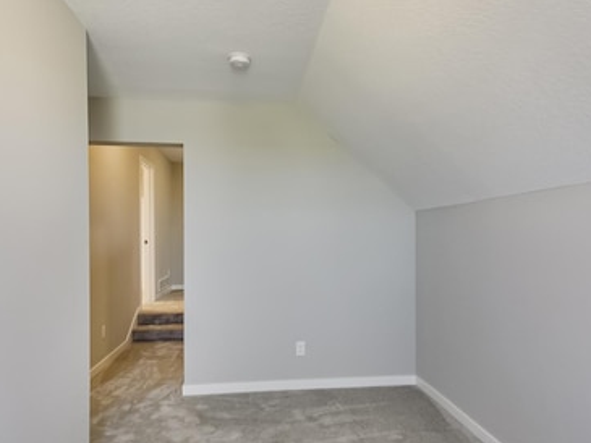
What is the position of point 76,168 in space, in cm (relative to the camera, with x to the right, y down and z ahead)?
(-104, -25, 198)

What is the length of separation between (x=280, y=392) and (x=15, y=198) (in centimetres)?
238

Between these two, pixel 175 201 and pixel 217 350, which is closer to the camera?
pixel 217 350

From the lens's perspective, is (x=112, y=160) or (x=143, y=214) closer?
(x=112, y=160)

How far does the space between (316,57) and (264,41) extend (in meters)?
0.32

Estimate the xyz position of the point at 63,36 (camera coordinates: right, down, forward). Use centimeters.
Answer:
(-102, -82, 186)

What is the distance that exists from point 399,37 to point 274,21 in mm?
629

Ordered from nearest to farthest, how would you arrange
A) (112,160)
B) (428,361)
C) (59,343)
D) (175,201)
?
(59,343) → (428,361) → (112,160) → (175,201)

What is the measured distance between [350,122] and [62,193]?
174cm

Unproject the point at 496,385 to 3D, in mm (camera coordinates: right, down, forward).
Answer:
(1122, 919, 2294)

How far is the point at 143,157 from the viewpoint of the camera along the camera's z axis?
5506 millimetres

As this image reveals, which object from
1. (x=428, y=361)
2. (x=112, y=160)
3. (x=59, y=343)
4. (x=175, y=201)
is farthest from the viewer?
(x=175, y=201)

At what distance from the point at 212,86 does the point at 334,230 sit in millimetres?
1402

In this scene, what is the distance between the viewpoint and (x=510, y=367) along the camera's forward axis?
216 cm

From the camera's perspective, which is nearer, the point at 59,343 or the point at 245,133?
the point at 59,343

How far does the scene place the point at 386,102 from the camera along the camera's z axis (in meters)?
2.21

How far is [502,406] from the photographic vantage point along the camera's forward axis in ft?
7.30

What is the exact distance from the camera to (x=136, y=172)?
16.2ft

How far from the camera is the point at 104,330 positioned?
3764mm

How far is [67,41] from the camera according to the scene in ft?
6.20

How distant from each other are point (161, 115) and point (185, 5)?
4.64 ft

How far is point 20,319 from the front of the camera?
152cm

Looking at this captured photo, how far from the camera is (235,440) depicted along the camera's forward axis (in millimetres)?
2455
